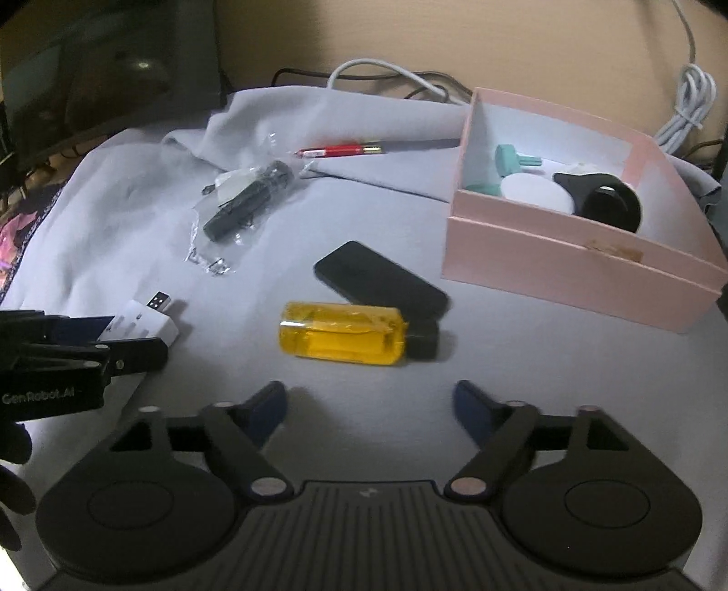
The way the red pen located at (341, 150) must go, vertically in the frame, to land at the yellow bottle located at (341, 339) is down.
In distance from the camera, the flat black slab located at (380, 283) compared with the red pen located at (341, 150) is closer.
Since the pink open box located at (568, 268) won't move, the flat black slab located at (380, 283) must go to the right in the image to meet it.
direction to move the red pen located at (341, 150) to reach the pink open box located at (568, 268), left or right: right
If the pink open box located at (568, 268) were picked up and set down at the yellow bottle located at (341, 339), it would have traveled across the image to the left.
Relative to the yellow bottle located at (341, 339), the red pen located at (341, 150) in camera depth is farther.
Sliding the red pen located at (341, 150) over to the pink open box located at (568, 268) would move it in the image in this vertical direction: down.
